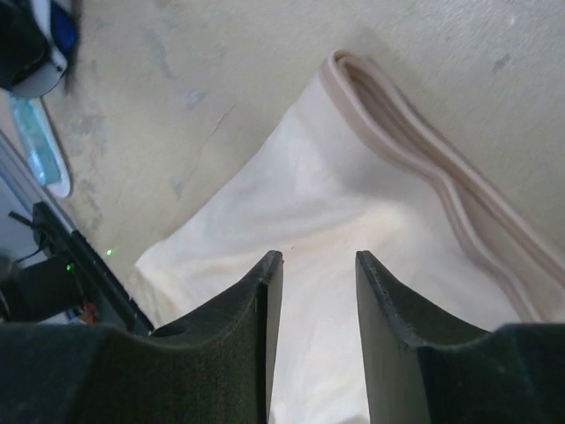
1. Let me know the depth of pixel <493, 135>. In cm, please. Just the number.
14.5
2. Distance between pixel <78, 97> and pixel <493, 135> please
In cm, please. Just the number.
34.9
3. Is pixel <331, 162> out past 10 cm from the camera? Write 1 for yes and 0 for no.
1
4. Verify: pixel <249, 364> has smaller depth from the camera than pixel <93, 292>. Write 1 for yes and 0 for no.
1
5. Is the separation between pixel <335, 123> and the camera under 20 cm? Write 1 for yes and 0 for no.
1
6. Pixel <78, 97>: less than 24 cm from camera? Write 1 for yes and 0 for no.
0
